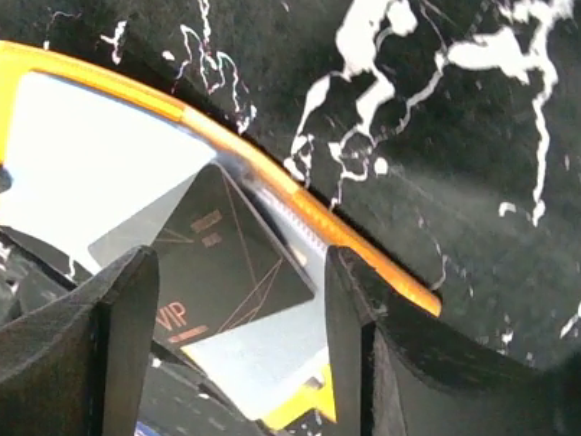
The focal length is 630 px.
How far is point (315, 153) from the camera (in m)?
0.185
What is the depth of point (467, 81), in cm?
15.3
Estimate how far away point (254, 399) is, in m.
0.235
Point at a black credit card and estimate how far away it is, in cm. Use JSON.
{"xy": [229, 276], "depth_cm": 21.3}
